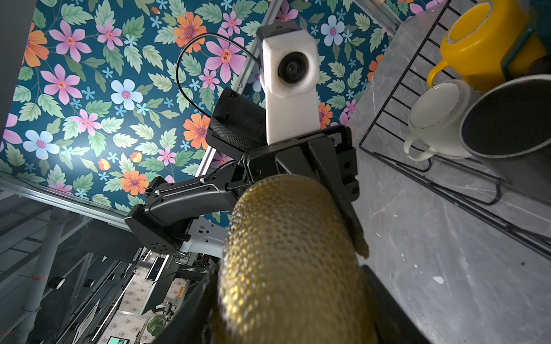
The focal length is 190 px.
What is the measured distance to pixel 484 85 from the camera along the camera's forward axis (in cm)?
28.6

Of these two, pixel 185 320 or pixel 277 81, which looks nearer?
pixel 185 320

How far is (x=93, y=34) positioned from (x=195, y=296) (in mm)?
830

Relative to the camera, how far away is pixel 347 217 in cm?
10.8

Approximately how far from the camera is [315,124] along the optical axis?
17.3 centimetres

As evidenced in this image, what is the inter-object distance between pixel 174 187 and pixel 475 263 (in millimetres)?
456

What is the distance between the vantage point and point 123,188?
2.272 feet

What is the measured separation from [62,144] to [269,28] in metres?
0.870

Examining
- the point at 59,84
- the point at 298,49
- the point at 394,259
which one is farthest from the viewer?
the point at 59,84

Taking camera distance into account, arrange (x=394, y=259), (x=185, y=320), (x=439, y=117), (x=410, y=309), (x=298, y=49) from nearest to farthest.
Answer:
1. (x=185, y=320)
2. (x=298, y=49)
3. (x=439, y=117)
4. (x=410, y=309)
5. (x=394, y=259)

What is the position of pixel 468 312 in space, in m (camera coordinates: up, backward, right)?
(-0.174, -0.243, 0.227)

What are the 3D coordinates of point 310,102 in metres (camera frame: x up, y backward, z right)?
(0.049, -0.157, 0.018)

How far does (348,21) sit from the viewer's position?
68.0 cm

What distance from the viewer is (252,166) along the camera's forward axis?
160 millimetres

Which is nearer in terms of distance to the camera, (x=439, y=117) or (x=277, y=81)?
(x=277, y=81)

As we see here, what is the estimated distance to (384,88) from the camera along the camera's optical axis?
586 mm

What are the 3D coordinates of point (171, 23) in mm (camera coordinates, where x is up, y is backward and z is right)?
(408, -587, -358)

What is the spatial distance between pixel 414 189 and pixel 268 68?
1.210 feet

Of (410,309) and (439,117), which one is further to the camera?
(410,309)

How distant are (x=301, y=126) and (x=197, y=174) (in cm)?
64.1

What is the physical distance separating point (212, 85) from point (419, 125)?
2.028ft

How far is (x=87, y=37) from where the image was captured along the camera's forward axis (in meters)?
0.562

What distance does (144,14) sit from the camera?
570mm
